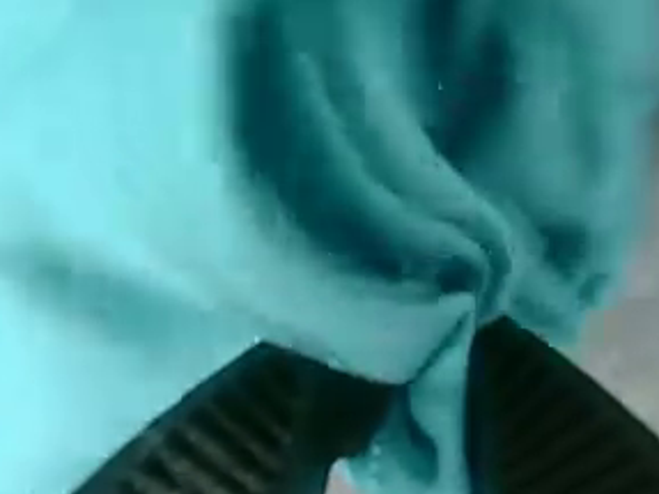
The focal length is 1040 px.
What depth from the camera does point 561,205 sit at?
13.0 cm

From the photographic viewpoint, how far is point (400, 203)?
118 mm

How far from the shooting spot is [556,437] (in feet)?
0.351

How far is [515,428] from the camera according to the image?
11.0 cm

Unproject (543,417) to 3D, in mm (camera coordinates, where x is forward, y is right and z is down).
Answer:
(111, 23, 18)

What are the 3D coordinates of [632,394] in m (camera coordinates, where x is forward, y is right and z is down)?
(0.162, 0.048, 0.023)

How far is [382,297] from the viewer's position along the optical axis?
0.120 metres

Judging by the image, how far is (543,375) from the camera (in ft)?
0.384

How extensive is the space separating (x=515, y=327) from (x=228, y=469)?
4.1cm

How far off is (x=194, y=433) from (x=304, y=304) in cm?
1.9

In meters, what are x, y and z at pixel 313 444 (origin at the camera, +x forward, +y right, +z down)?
(0.111, -0.002, 0.021)

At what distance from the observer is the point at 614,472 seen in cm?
10.0

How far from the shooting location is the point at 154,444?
0.107 meters

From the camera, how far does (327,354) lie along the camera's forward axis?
121mm
